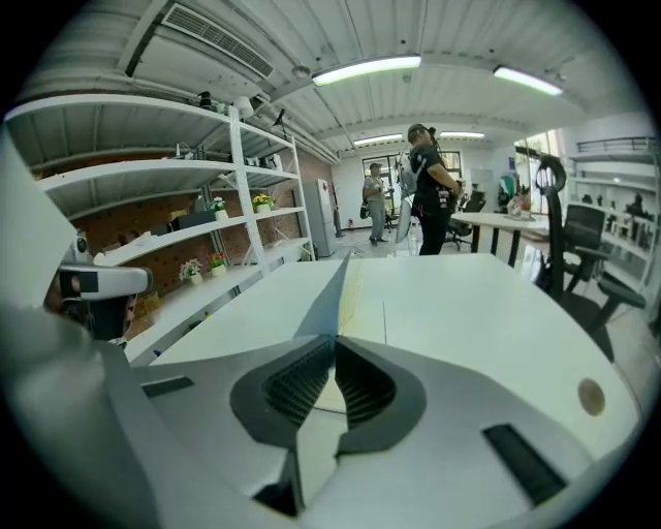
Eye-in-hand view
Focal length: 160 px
the cream page at column 350, row 297 camera distance ... 1.1 feet.
the spot at column 365, row 125 camera distance ... 9.4 feet.
the spot at column 312, row 190 camera distance ... 8.8 feet.
the spot at column 214, row 176 camera distance ... 3.3 feet.
the spot at column 232, row 169 camera distance ... 3.1 feet.
the spot at column 389, row 129 camera distance ... 10.4 feet.
the spot at column 324, row 229 depth value ... 9.4 feet.
the spot at column 354, row 120 distance from viewpoint ... 9.0 feet.
